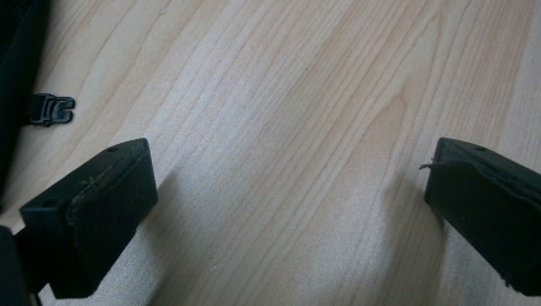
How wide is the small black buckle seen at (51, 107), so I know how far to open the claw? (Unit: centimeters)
1.7
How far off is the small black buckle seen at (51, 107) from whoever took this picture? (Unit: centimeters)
10.7
